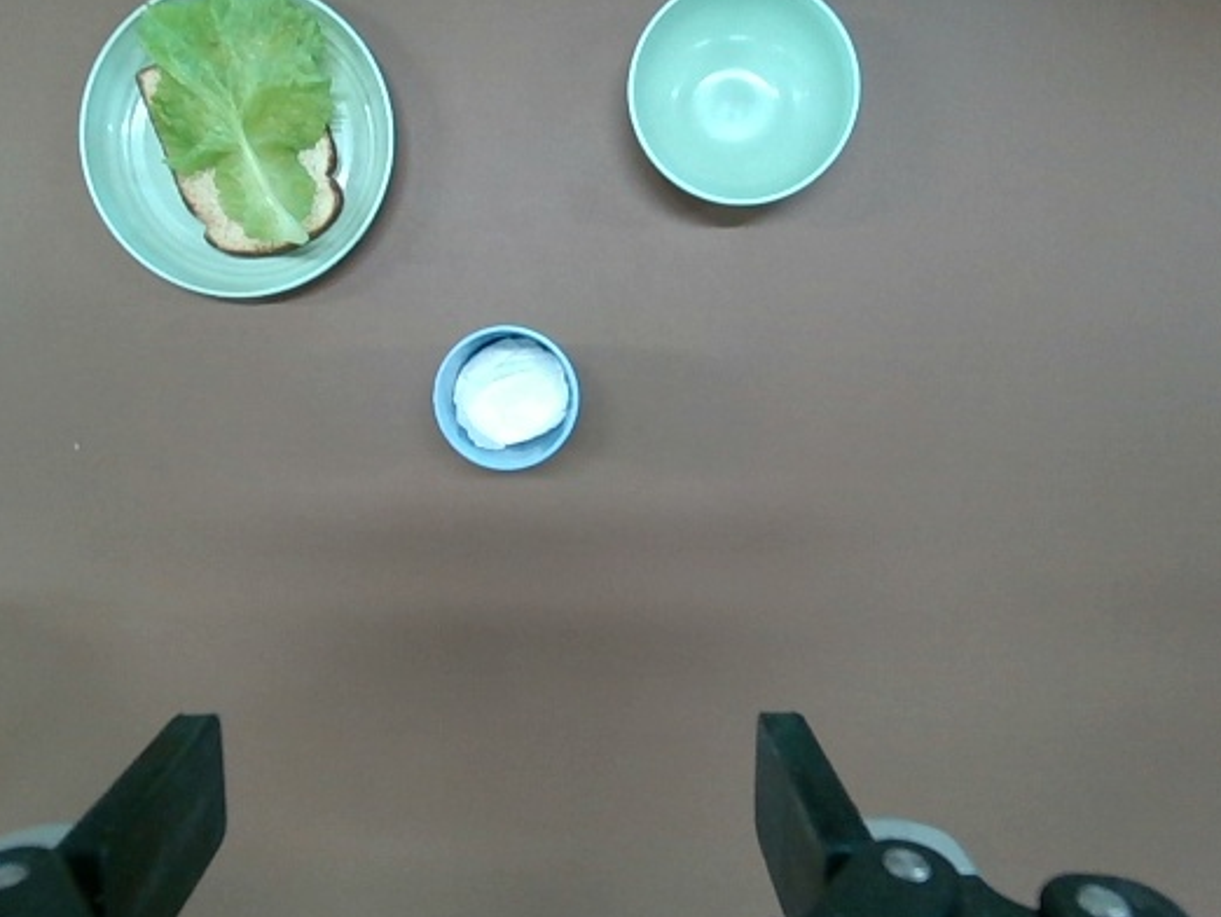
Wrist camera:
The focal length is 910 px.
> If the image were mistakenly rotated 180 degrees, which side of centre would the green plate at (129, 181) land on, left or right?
right
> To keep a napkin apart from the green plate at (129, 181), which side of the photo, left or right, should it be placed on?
right
